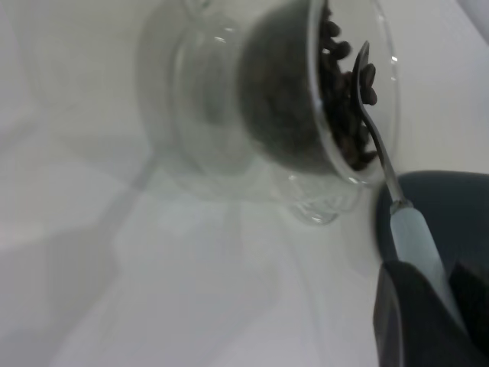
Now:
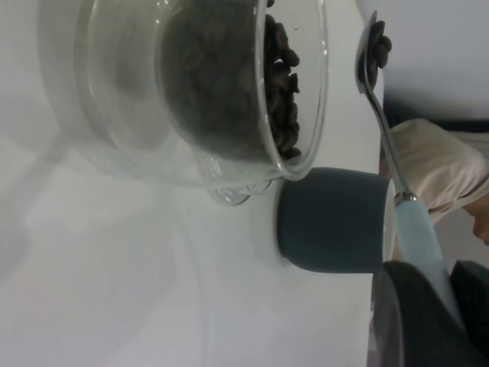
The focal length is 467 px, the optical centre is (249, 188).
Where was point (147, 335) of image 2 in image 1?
[250, 355]
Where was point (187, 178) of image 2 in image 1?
[274, 204]
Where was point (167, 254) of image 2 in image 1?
[261, 278]
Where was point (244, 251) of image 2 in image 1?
[342, 265]
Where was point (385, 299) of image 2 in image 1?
on the gripper
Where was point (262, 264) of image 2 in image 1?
[364, 276]
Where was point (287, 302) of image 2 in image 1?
hidden
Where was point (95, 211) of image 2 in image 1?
[189, 249]
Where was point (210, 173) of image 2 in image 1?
[296, 196]
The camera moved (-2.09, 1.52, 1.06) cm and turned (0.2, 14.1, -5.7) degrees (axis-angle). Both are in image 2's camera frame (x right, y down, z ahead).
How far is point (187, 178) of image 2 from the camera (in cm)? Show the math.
In image 1: (274, 204)
Lens distortion: small
With the camera's turn undone = (274, 204) rotated by (-0.2, -14.1, 5.7) degrees = (156, 203)
Parallax in x = 156 − 187 = -31 px
Pixels from centre = 156 − 249 = -93 px
Depth = (focal length × move right − pixels from centre × move ahead) ÷ parallax = (467 × (-2.09) − (-93) × 1.06) ÷ (-31) = (-976.03 − (-98.58)) ÷ (-31) = -877.45 ÷ (-31) = 28.3 cm
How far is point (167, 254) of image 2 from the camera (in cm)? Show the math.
In image 1: (261, 278)
Lens distortion: small
With the camera's turn undone = (261, 278) rotated by (-0.2, -14.1, 5.7) degrees = (135, 277)
Parallax in x = 135 − 167 = -32 px
Pixels from centre = 135 − 249 = -114 px
Depth = (focal length × move right − pixels from centre × move ahead) ÷ parallax = (467 × (-2.09) − (-114) × 1.06) ÷ (-32) = (-976.03 − (-120.84)) ÷ (-32) = -855.19 ÷ (-32) = 26.7 cm
